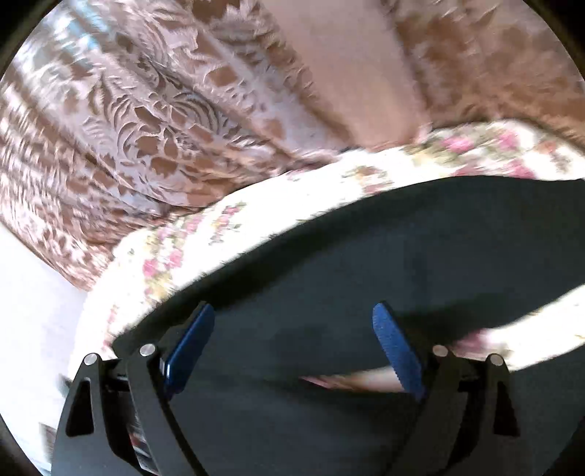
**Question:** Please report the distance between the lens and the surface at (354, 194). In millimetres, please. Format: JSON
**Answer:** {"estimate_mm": 270}

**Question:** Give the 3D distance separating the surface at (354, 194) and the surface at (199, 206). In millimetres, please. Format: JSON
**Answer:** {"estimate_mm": 325}

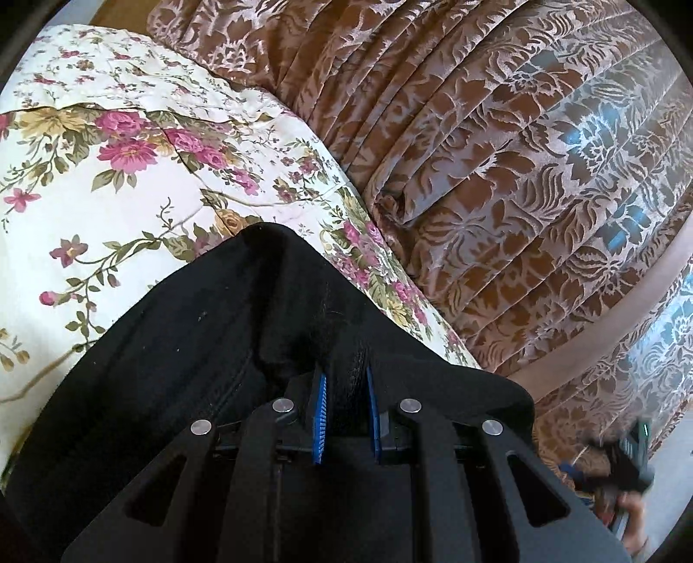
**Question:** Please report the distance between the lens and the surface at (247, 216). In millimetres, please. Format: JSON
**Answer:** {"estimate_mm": 182}

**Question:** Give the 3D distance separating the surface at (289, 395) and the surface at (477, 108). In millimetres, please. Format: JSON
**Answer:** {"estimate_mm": 410}

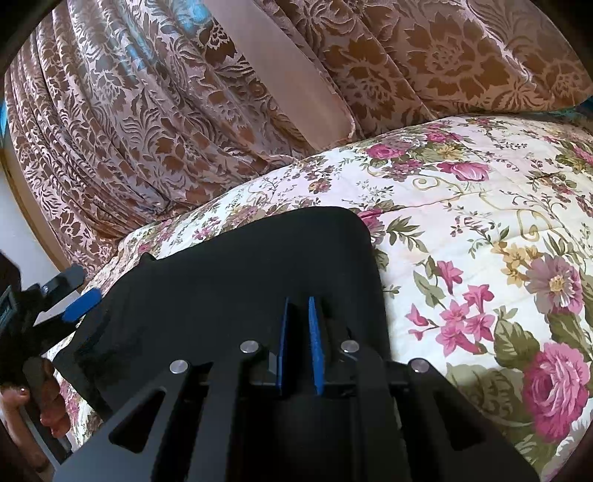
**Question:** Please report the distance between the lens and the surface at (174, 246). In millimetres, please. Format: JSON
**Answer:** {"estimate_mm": 388}

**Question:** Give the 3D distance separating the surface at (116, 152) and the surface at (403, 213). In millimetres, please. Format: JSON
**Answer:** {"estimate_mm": 657}

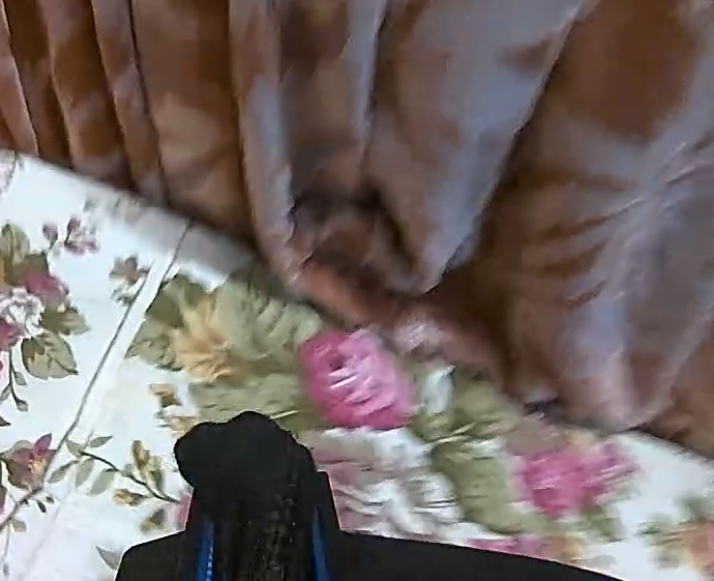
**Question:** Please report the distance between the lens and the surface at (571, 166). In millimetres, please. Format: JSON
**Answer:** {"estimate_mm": 226}

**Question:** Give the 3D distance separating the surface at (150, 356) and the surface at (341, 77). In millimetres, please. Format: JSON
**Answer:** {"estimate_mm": 123}

